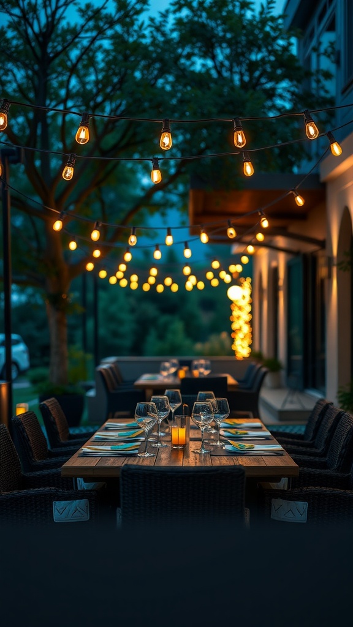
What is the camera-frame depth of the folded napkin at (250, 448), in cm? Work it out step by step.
Edges: (224, 447), (283, 450)
Actual size parallel to the image plane ≈ 32.7 cm
Size in pixels = √((283 − 224)² + (450 − 447)²) = 59 px
Focal length ≈ 670 px
Distance = focal length × actual size / size in pixels = 670 × 32.7 / 59 = 371.3 cm
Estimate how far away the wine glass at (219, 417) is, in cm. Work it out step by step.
Edges: (220, 398), (219, 446)
Actual size parallel to the image plane ≈ 27.7 cm
Size in pixels = √((220 − 219)² + (446 − 398)²) = 48 px
Distance = focal length × actual size / size in pixels = 670 × 27.7 / 48 = 386.6 cm
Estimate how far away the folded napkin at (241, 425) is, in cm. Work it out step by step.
Edges: (220, 424), (262, 424)
Actual size parallel to the image plane ≈ 28.0 cm
Size in pixels = 262 − 220 = 42 px
Distance = focal length × actual size / size in pixels = 670 × 28.0 / 42 = 446.7 cm
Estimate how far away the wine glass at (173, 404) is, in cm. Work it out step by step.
Edges: (165, 391), (172, 417)
Actual size parallel to the image plane ≈ 17.0 cm
Size in pixels = √((172 − 165)² + (417 − 391)²) = 27 px
Distance = focal length × actual size / size in pixels = 670 × 17.0 / 27 = 421.9 cm
